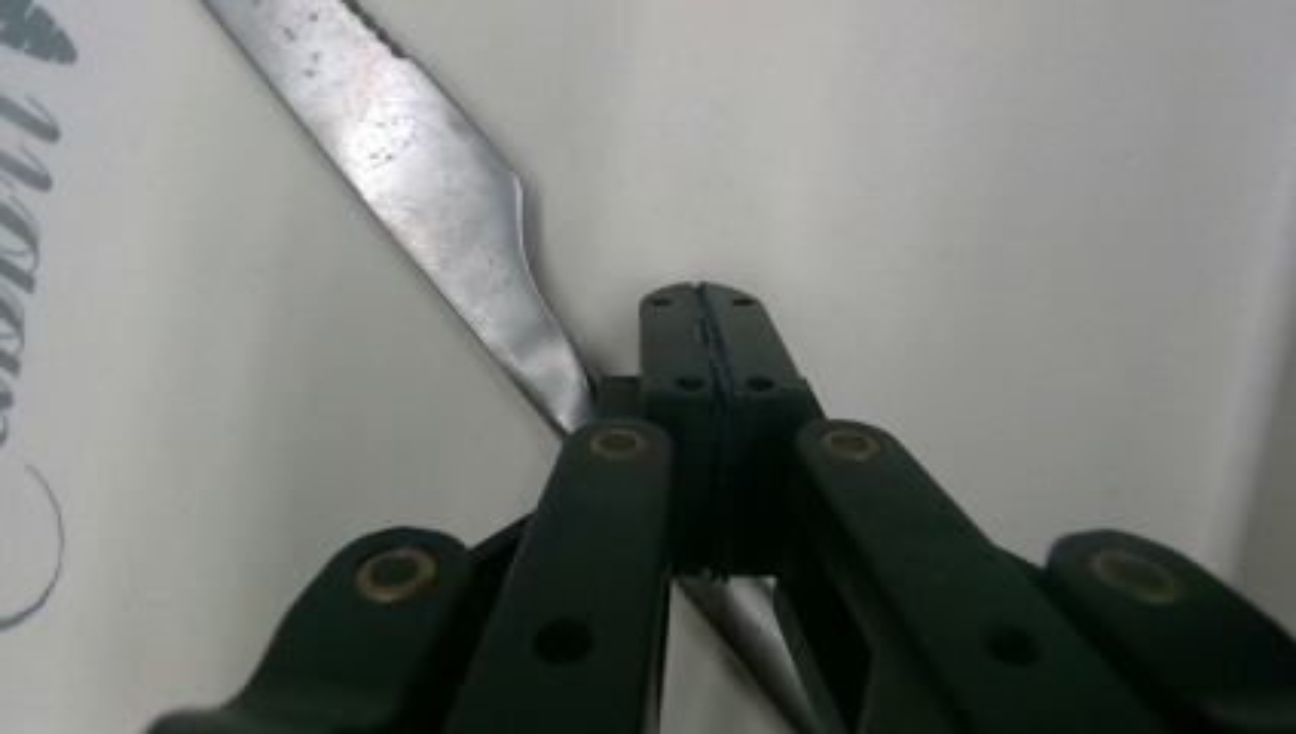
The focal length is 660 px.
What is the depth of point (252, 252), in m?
0.104
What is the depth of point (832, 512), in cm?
6.4
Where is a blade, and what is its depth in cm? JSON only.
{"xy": [429, 175], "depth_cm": 10.5}
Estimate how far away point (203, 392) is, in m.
0.105
